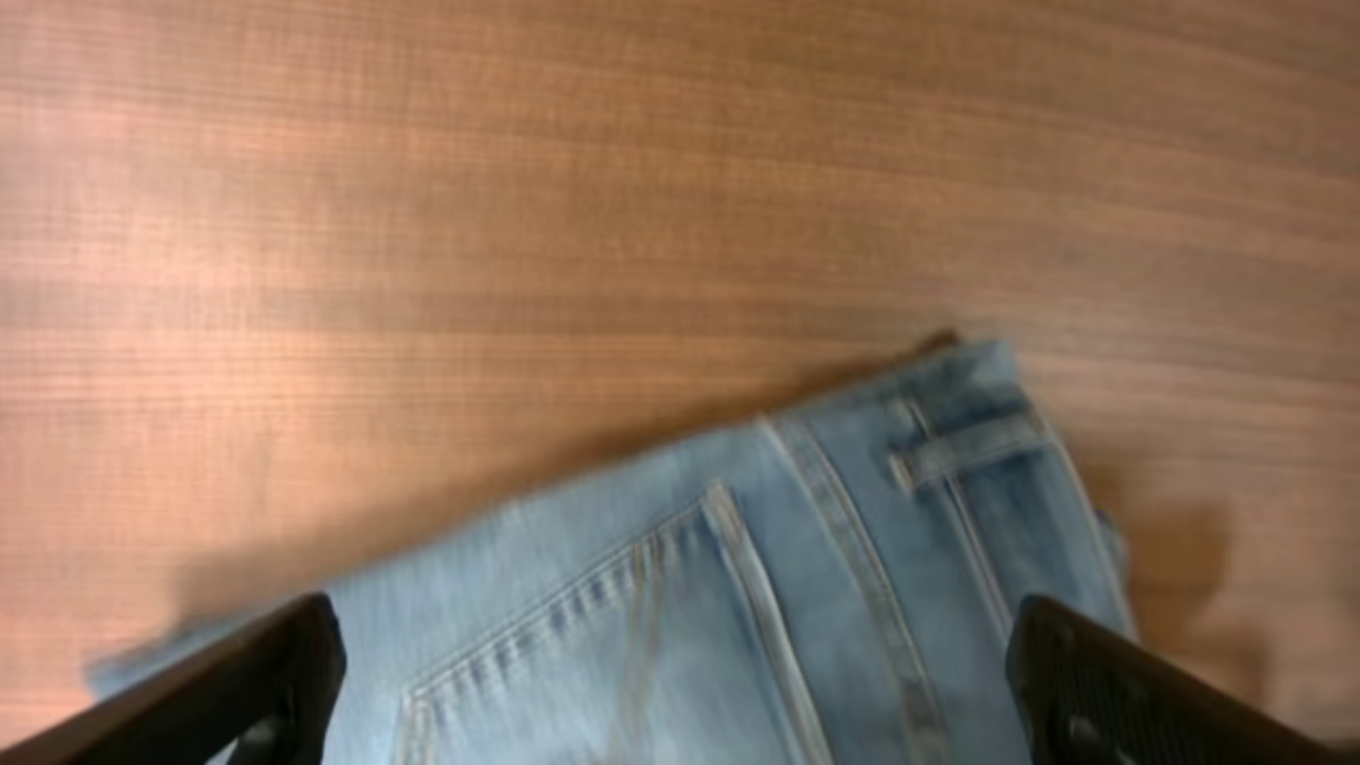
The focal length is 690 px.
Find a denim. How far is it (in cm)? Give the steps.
Pixel: (738, 602)
Endpoints: (406, 553), (1120, 553)
Size in pixels = 1120 - 406 = 714 px
Real size ≈ 28.4 cm
Depth = focal length * real size / size in pixels = 690 * 28.4 / 714 = 27.4 cm
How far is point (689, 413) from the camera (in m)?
0.25
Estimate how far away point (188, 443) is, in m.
0.21
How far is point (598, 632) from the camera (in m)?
0.24
